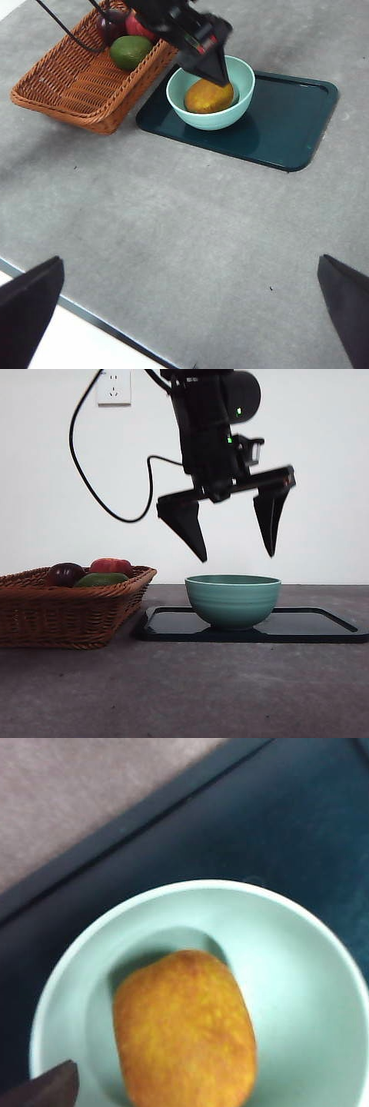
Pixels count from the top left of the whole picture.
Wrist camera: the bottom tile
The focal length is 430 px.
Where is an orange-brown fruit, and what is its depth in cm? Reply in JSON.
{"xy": [185, 1037], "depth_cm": 16.1}
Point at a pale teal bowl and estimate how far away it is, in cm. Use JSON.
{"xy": [307, 956], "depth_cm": 17.8}
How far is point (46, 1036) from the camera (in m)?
0.153
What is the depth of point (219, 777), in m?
0.209
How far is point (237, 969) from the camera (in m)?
0.205
